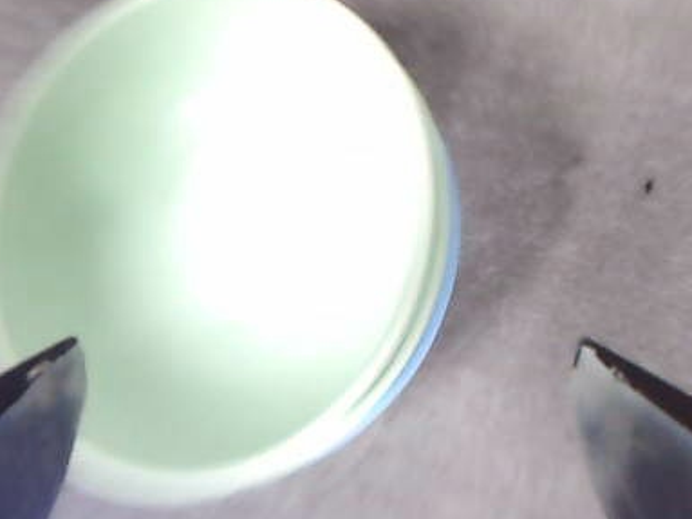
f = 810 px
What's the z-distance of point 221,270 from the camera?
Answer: 0.290 metres
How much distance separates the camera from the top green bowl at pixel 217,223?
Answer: 0.294 metres
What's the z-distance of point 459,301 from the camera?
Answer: 0.282 metres
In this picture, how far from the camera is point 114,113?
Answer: 0.275 metres
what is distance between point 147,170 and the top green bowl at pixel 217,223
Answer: 0.031 metres
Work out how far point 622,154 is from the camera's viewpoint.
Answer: 0.275 metres
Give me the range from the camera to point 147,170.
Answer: 0.289 metres
